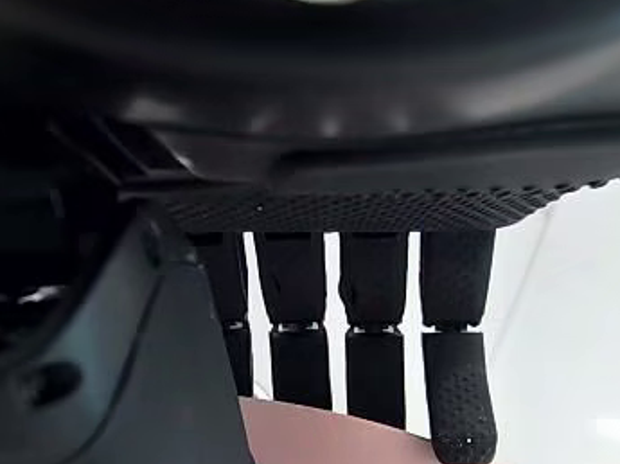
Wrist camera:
Along the camera's viewing axis, pixel (471, 151) is 6.3 centimeters out.
Pixel (24, 410) lies at a distance from pixel (383, 450) of about 8.5 centimeters.
Of pixel (394, 443) and pixel (24, 410), nearest the camera position is pixel (24, 410).
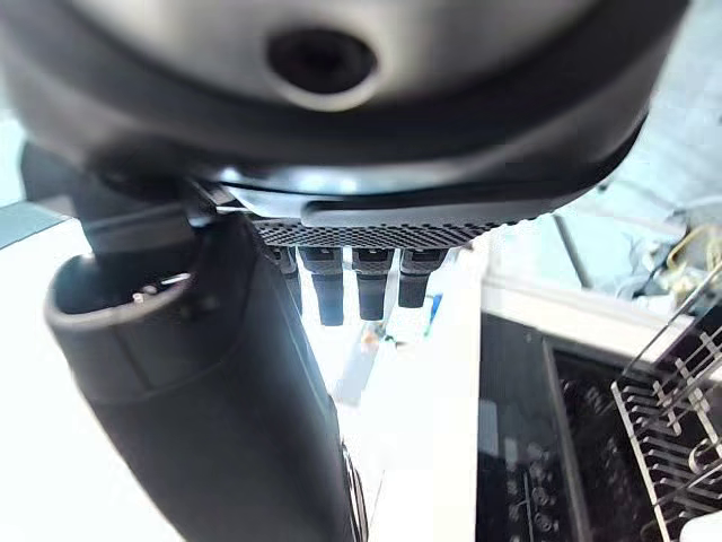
Along the camera's viewing axis, pixel (316, 26) is 4.0 centimeters out.
Pixel (282, 503) lies at a distance from pixel (280, 427) of about 1.6 centimeters.
Of pixel (148, 341) and pixel (662, 429), nearest the camera position is pixel (148, 341).
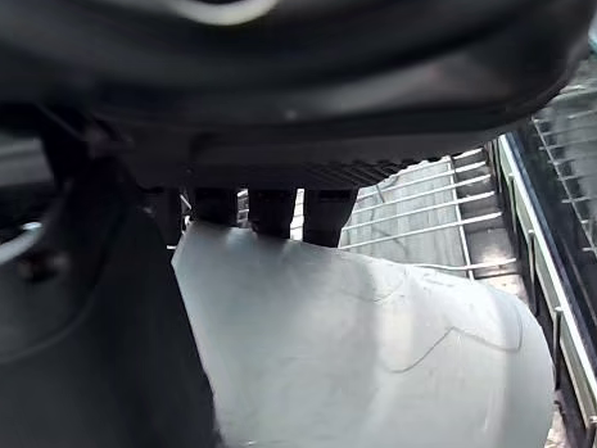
Along the camera's viewing axis, pixel (132, 289) is 5.6 centimeters out.
Pixel (132, 289) lies at a distance from pixel (388, 379) of about 7.2 centimeters.
Of pixel (330, 21) and pixel (372, 289), nearest the camera position is pixel (330, 21).
